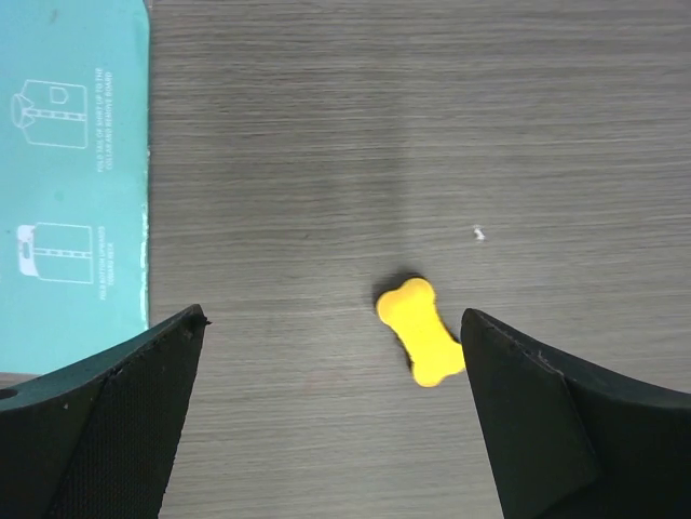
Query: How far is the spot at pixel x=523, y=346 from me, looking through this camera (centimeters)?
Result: 10.6 cm.
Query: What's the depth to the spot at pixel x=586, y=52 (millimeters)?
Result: 259 mm.
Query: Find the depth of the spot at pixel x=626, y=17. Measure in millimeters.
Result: 256 mm.
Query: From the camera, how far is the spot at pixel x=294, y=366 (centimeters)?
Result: 28.9 cm.
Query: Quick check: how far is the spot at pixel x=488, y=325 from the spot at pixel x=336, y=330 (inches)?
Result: 6.7 in.
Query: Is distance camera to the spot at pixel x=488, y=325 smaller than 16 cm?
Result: Yes.
